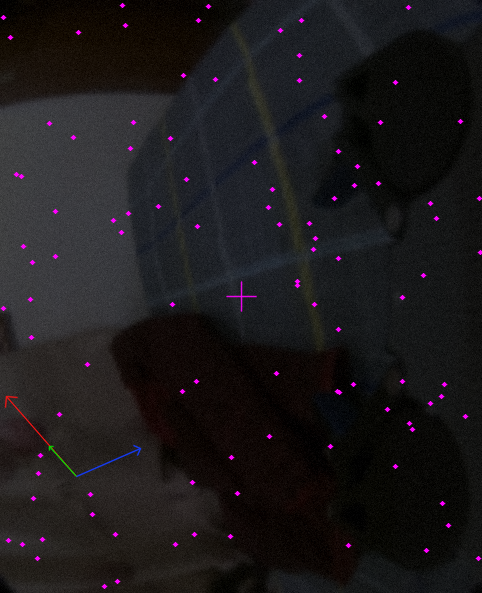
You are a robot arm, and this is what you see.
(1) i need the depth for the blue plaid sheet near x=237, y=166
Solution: From where the picture was taken, the blue plaid sheet near x=237, y=166 is about 249 mm away.
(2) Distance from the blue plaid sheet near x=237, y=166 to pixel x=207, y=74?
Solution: The distance from pixel x=207, y=74 to the blue plaid sheet near x=237, y=166 is 156 mm.
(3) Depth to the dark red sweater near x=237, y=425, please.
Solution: The depth at the dark red sweater near x=237, y=425 is 227 mm.
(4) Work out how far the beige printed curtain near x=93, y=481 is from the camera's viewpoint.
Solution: Looking through the camera, the beige printed curtain near x=93, y=481 is about 393 mm away.
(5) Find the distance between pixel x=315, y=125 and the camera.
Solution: Looking through the camera, pixel x=315, y=125 is about 164 mm away.
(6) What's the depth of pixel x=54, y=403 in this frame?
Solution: The distance between the lens and pixel x=54, y=403 is 437 mm.
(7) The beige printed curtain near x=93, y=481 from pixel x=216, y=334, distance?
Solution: From the beige printed curtain near x=93, y=481 to pixel x=216, y=334 it is 413 mm.
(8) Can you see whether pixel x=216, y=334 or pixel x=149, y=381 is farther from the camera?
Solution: Of pixel x=216, y=334 and pixel x=149, y=381, the camera is farther from pixel x=149, y=381.
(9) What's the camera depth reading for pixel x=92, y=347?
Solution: From where the picture was taken, pixel x=92, y=347 is about 501 mm away.
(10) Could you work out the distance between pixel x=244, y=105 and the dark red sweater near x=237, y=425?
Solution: The distance from pixel x=244, y=105 to the dark red sweater near x=237, y=425 is 299 mm.
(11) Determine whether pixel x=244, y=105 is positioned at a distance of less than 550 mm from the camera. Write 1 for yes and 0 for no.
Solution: 1
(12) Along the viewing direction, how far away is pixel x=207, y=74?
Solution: The depth at pixel x=207, y=74 is 259 mm.
